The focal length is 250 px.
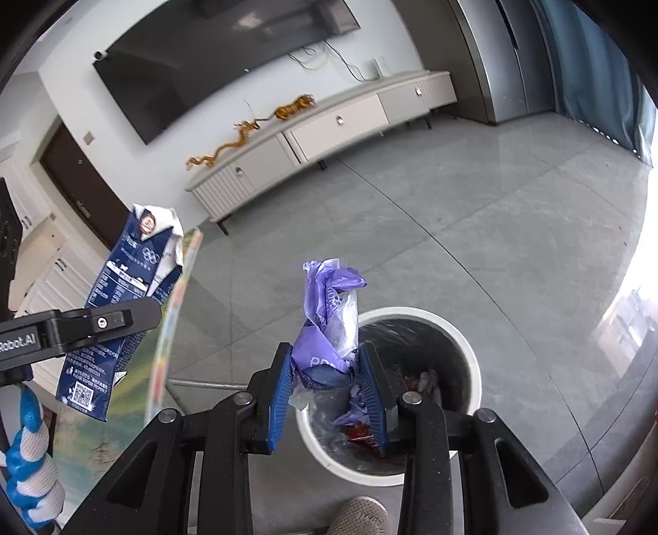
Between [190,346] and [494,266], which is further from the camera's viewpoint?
[190,346]

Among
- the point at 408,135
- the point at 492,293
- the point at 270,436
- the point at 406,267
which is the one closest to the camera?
the point at 270,436

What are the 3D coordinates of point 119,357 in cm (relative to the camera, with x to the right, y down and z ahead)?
(-10.9, 3.7, 9.7)

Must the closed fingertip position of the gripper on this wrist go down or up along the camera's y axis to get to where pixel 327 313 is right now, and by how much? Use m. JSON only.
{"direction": "up", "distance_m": 0.023}

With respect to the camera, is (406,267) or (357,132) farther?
(357,132)

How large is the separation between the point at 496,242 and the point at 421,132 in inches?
44.71

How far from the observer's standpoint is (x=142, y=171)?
4.203 feet

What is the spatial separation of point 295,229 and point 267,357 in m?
0.638

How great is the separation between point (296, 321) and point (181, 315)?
0.748m

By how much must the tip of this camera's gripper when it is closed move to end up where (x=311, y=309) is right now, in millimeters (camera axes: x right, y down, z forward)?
(-8, -25, 1)

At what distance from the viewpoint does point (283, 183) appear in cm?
164.4

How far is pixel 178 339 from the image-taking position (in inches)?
41.15

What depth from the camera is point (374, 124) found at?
4.140 ft

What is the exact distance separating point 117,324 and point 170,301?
0.189 meters

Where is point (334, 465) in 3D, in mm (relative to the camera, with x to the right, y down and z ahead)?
(12, 215, 251)

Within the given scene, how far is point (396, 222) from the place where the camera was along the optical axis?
2.967 ft

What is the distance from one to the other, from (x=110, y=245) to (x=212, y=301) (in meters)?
2.179

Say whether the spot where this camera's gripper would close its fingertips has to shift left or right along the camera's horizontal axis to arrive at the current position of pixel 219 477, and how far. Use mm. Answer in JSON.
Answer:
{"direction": "left", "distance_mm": 29}

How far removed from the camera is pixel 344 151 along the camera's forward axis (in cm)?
158.8

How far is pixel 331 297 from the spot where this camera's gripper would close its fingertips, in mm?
31

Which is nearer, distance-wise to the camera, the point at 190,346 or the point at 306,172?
the point at 190,346

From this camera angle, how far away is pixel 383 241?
868 mm

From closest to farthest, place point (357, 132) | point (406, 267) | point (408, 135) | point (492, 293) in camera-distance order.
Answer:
point (492, 293) → point (406, 267) → point (357, 132) → point (408, 135)

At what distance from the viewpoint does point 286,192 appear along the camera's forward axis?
5.004 ft

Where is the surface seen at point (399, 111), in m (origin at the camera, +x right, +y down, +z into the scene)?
(0.452, -1.064, 1.225)

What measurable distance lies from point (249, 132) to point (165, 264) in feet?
5.089

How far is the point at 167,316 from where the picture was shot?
246 millimetres
